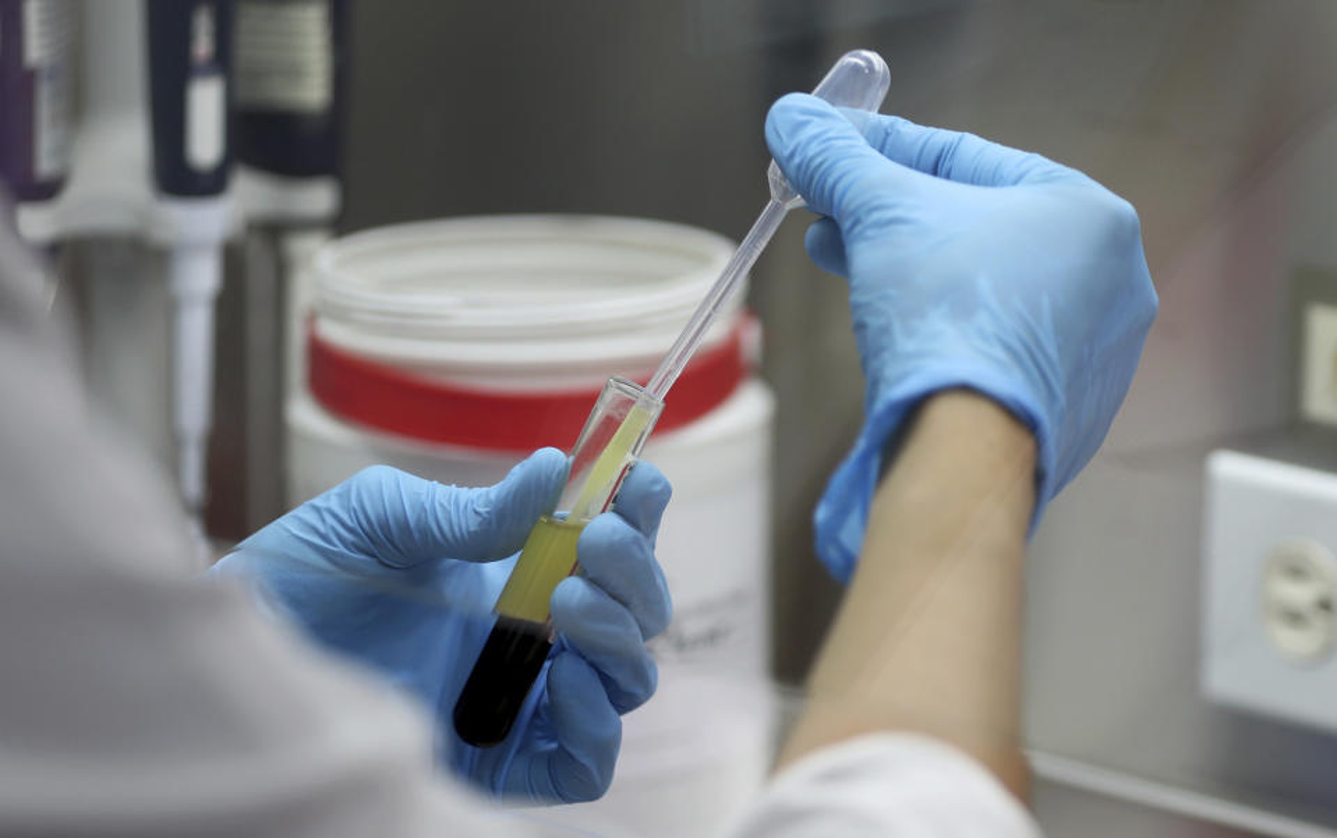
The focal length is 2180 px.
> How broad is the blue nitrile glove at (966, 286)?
11.6 centimetres
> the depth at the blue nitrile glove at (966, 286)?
58.0 centimetres
